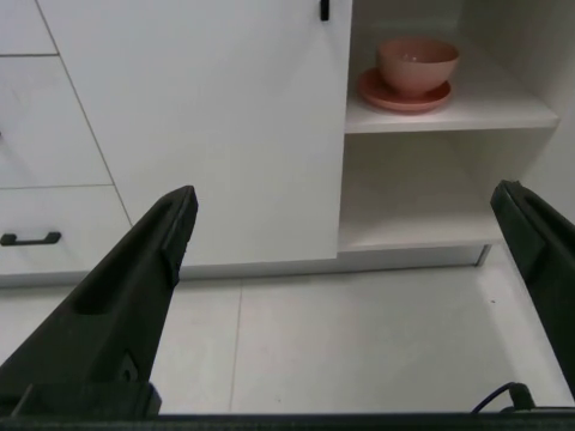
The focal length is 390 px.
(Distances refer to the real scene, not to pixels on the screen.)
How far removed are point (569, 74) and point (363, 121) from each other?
333 millimetres

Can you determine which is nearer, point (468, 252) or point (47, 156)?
point (47, 156)

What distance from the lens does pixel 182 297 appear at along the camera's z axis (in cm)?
86.0

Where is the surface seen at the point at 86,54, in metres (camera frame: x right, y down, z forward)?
(-0.262, -0.212, 0.546)

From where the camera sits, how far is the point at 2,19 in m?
0.524

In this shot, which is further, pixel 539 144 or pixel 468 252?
pixel 468 252

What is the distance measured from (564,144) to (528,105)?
93 millimetres

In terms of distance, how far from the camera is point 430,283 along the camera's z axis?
85.7 cm

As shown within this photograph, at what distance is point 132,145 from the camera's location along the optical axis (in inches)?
24.84

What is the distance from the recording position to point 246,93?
575 millimetres

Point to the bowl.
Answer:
(418, 64)

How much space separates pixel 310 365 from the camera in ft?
2.434

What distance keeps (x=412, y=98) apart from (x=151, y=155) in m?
0.438

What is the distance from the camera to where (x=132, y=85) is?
57.1cm

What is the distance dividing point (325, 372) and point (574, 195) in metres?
0.530

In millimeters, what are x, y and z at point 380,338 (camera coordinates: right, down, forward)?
(187, 247, 773)

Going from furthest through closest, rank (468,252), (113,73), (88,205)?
1. (468,252)
2. (88,205)
3. (113,73)

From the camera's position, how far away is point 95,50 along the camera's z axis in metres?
0.542
